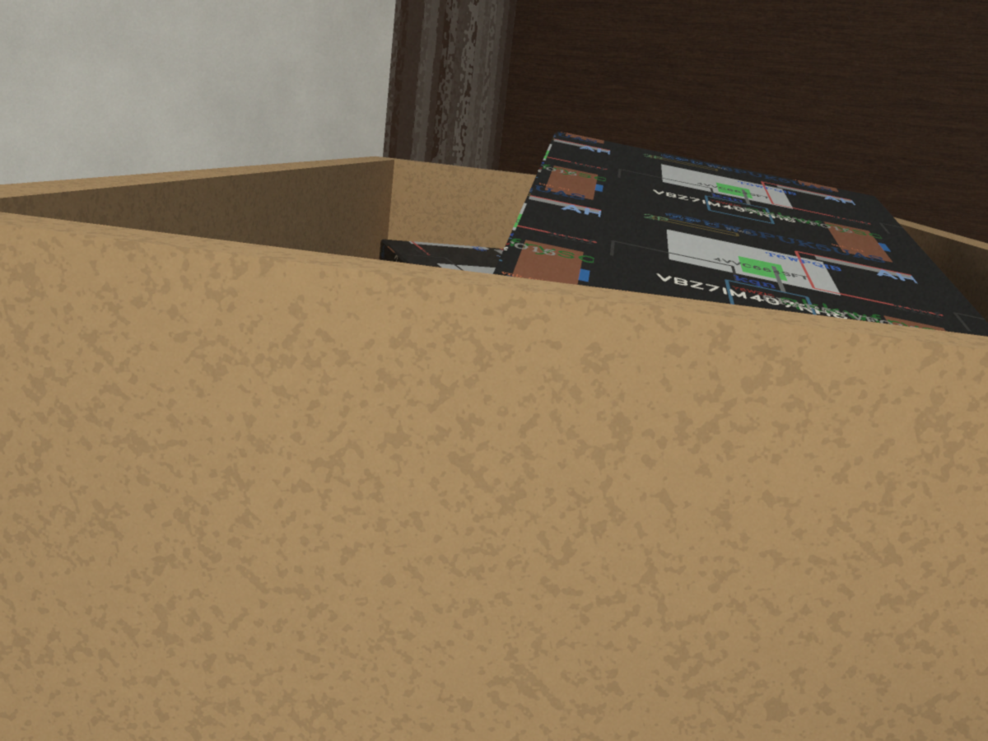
depth of the spot at pixel <857, 403>:
14.2 cm
viewer distance to the spot at pixel <150, 513>:
15.8 cm
the spot at pixel <308, 245> range from camera:
37.7 cm
the spot at pixel <424, 685> depth (from camera):
15.9 cm
which nearer the spot at pixel <352, 689> vs the spot at pixel <508, 90>:
the spot at pixel <352, 689>
